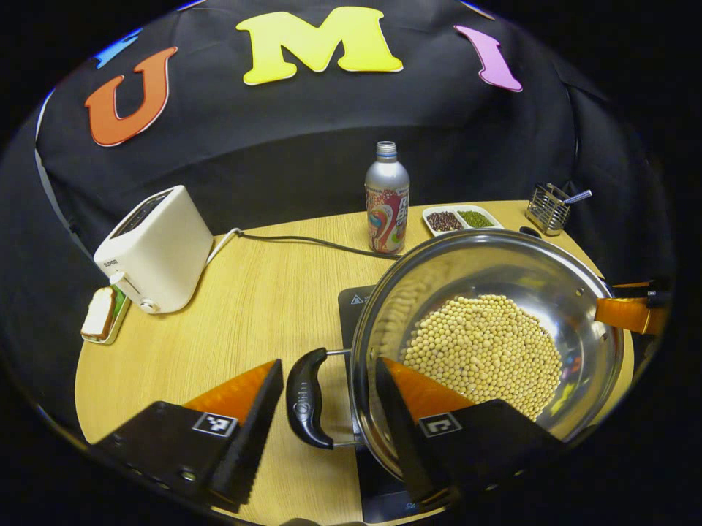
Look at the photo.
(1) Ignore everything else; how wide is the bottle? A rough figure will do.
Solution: Probably around 2 in.
